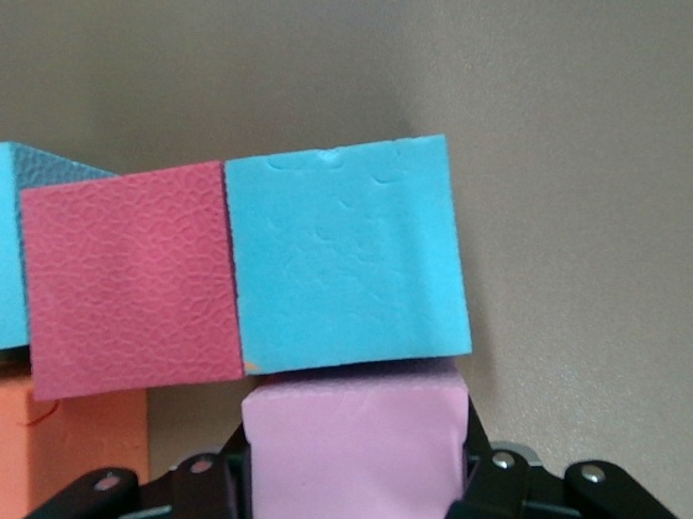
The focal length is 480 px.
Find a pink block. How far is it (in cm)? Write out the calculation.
Position in the image: (358, 446)
Edge pixels: (252, 446), (461, 446)
Apparent size = 461 - 252 = 209 px
True size ≈ 5.3 cm
Distance = focal length * true size / apparent size = 480 * 5.3 / 209 = 12.2 cm
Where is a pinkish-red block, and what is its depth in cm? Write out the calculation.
Position in the image: (132, 287)
Edge pixels: (118, 178), (139, 387)
Apparent size = sqrt((139 - 118)^2 + (387 - 178)^2) = 210 px
True size ≈ 5.8 cm
Distance = focal length * true size / apparent size = 480 * 5.8 / 210 = 13.3 cm
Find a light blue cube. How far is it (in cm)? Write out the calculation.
Position in the image: (349, 277)
Edge pixels: (236, 269), (458, 244)
Apparent size = sqrt((458 - 236)^2 + (269 - 244)^2) = 223 px
True size ≈ 5.9 cm
Distance = focal length * true size / apparent size = 480 * 5.9 / 223 = 12.7 cm
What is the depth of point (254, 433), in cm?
12.1
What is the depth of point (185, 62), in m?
0.197
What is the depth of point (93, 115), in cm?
19.9
